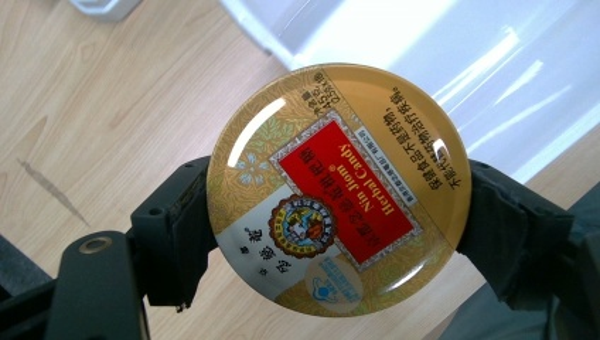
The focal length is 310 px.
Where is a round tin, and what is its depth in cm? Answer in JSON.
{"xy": [340, 173], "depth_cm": 6.9}
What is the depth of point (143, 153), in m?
0.28
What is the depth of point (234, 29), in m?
0.26
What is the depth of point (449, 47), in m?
0.25
